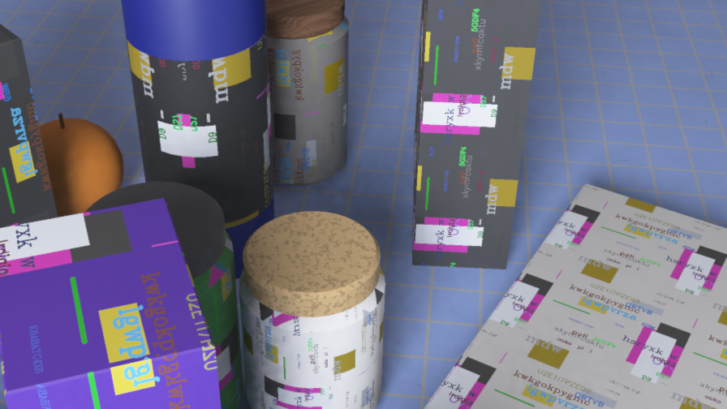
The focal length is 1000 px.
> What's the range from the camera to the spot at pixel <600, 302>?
56.5cm
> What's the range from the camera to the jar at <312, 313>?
45.5cm
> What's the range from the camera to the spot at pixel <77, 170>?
61.5cm
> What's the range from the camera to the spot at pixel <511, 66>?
53.6cm
